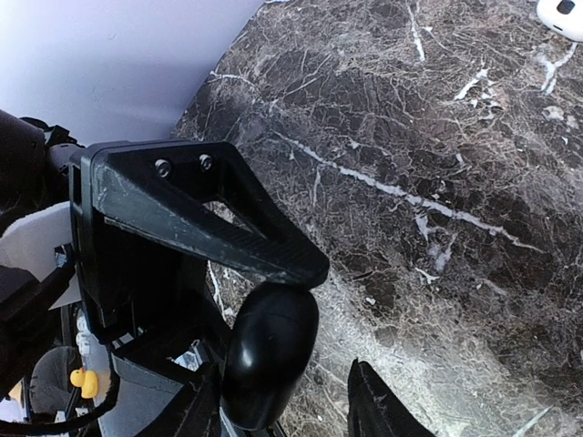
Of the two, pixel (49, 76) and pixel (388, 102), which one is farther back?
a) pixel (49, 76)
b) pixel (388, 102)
a

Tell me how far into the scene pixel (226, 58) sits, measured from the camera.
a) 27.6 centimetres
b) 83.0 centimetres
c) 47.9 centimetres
c

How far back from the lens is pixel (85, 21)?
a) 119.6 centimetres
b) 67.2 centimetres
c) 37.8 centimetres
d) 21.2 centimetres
c

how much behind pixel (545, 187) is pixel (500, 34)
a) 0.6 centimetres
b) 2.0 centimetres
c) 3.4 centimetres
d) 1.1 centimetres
c

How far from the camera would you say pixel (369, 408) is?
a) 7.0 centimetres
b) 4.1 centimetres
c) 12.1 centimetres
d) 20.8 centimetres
a

